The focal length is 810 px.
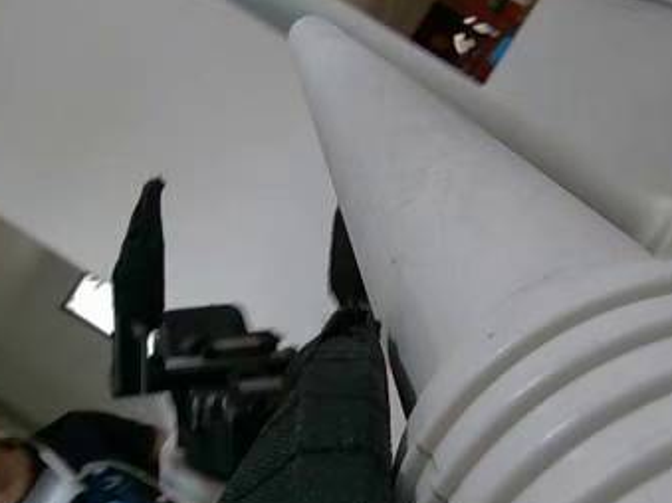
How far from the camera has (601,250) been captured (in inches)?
3.34

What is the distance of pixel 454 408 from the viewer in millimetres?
69

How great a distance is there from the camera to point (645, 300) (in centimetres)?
6.9

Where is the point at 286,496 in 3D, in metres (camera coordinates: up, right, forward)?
(-0.021, -0.004, 0.069)

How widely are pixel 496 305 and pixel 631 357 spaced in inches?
0.48

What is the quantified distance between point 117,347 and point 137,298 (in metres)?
0.02

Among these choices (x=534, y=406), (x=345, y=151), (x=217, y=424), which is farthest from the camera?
(x=217, y=424)

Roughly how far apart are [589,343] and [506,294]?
0.01 m

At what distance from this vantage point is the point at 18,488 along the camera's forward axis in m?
1.28

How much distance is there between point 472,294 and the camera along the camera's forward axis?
8.4 centimetres

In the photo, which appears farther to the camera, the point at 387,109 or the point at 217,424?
the point at 217,424

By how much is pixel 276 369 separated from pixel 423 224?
0.646 ft

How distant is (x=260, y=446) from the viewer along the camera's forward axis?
0.08m

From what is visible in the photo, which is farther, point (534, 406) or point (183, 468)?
point (183, 468)

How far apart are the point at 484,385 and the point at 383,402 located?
0.040ft

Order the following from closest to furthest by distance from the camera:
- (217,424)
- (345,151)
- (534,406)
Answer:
(534,406) → (345,151) → (217,424)

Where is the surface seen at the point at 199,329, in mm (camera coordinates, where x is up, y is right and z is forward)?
(-32, -57, 332)

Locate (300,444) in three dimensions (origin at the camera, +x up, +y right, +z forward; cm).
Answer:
(-1.7, -0.3, 7.2)

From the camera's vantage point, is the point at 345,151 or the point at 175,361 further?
the point at 175,361

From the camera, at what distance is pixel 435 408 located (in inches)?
2.73

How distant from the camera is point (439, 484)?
6.9 centimetres

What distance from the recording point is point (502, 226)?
0.304ft

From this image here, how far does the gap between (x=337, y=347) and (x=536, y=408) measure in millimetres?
26
